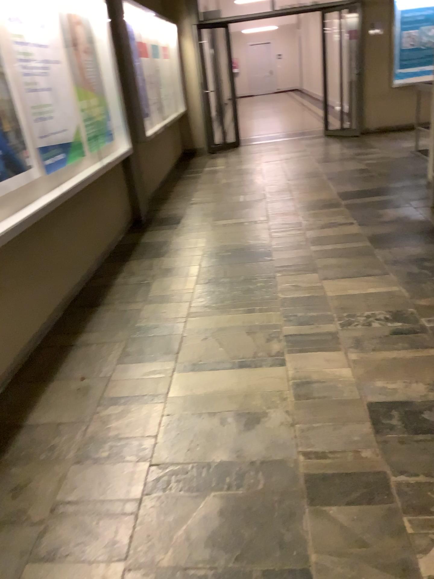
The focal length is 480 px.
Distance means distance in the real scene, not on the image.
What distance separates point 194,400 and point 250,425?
1.07ft

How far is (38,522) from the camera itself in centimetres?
170

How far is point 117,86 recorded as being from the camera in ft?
15.5

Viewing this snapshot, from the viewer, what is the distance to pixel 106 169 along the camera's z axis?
4.07 metres

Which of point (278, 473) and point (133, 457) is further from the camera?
point (133, 457)

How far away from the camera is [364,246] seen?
12.4 ft

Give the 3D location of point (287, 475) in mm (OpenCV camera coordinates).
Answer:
(262, 706, 1763)

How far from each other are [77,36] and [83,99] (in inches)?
17.9

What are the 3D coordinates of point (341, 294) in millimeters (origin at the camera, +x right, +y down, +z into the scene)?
(804, 70, 3072)

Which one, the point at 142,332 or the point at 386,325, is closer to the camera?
the point at 386,325

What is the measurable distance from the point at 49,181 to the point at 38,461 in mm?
1803

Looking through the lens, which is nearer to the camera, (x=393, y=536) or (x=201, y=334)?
(x=393, y=536)

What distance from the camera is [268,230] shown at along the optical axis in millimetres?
4395

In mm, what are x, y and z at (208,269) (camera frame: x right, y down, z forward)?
(-63, -109, 3729)

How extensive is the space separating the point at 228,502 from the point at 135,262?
2.66m

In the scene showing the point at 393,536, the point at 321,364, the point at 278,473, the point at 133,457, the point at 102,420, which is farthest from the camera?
the point at 321,364

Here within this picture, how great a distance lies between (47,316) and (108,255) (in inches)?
52.9

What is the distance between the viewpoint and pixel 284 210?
16.1 ft

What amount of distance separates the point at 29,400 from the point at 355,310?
187 cm

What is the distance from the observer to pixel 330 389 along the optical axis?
2.20m

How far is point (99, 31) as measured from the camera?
4.28 metres

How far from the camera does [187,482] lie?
179cm

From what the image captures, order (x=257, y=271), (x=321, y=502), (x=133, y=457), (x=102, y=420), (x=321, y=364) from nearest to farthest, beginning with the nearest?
1. (x=321, y=502)
2. (x=133, y=457)
3. (x=102, y=420)
4. (x=321, y=364)
5. (x=257, y=271)
